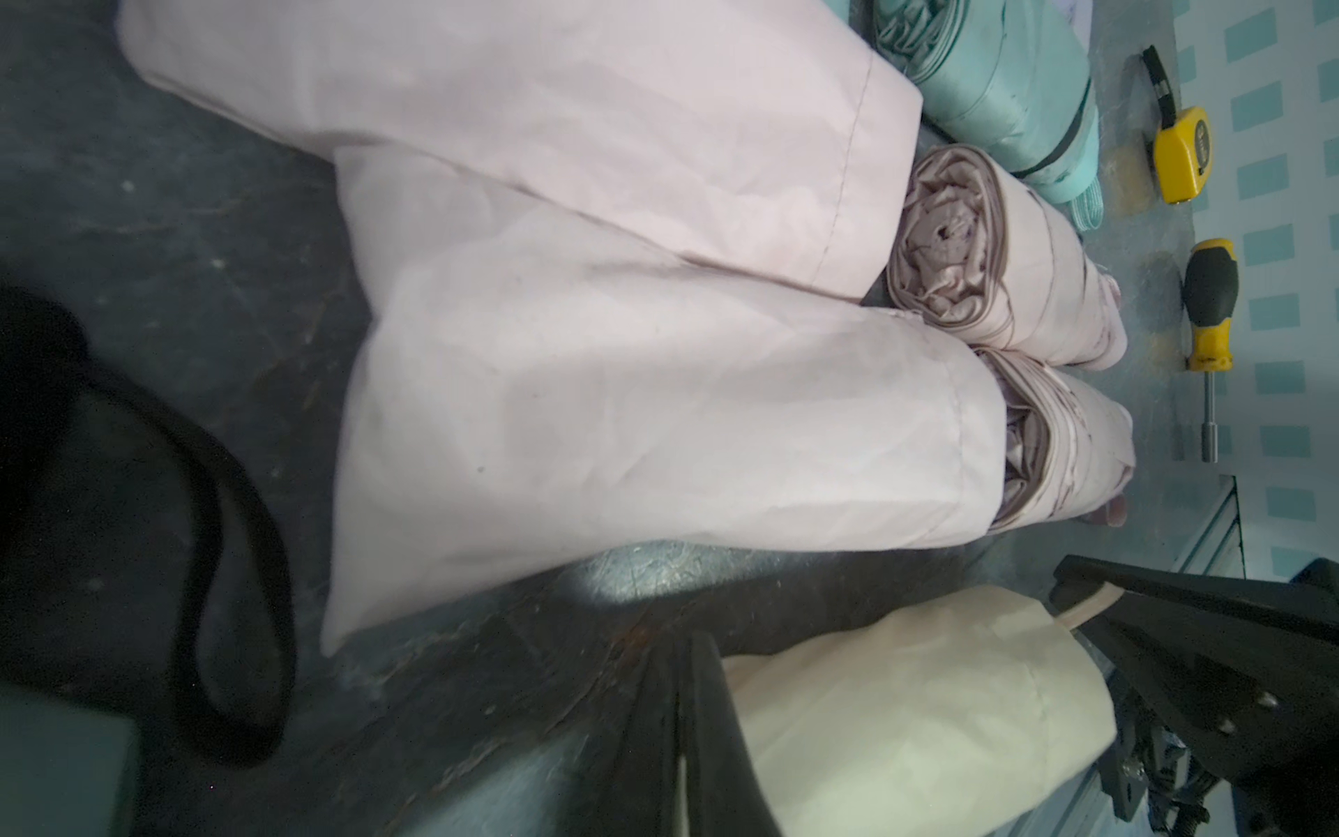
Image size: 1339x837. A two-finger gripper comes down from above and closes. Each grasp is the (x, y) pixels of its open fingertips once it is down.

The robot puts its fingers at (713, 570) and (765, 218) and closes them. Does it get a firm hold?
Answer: Yes

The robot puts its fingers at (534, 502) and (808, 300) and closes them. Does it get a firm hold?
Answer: No

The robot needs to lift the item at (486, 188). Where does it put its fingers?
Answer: [[712, 559], [753, 230]]

